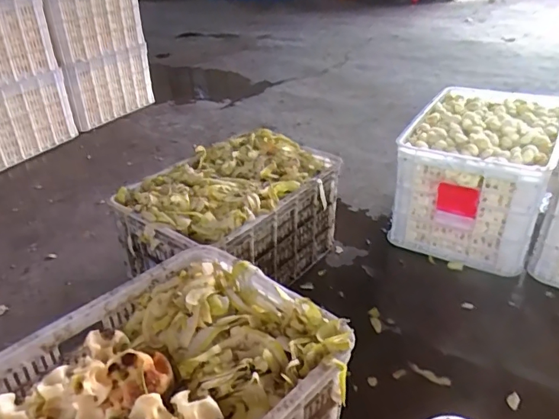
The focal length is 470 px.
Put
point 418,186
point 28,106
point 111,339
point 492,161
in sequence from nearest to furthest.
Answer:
point 111,339 → point 492,161 → point 418,186 → point 28,106

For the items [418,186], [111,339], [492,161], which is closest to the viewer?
[111,339]

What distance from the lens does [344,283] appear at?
123.1 cm

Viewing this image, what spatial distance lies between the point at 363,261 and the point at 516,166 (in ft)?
1.44

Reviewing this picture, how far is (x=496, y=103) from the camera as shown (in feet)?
4.74

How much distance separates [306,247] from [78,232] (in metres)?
0.72

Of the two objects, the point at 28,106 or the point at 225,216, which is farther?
the point at 28,106

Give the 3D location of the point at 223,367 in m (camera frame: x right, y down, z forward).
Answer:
(-0.081, 0.226, 0.670)

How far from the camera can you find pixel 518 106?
1.41m

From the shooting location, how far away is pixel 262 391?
629mm

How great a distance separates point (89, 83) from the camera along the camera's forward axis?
2.13 m

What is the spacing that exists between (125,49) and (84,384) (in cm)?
208.5

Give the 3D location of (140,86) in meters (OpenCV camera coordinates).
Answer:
(-0.733, -0.645, 2.431)

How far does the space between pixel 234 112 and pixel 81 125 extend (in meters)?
0.71

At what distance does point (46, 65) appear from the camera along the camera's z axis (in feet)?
6.62

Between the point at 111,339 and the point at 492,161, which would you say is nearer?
the point at 111,339

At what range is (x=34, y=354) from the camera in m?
0.67

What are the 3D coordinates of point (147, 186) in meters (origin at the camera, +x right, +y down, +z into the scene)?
(-0.318, -0.056, 1.111)

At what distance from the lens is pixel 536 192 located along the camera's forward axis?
1110 mm

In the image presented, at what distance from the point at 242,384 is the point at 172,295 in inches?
8.60

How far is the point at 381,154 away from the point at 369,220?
0.43 metres

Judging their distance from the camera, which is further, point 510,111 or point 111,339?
point 510,111

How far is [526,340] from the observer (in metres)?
1.09
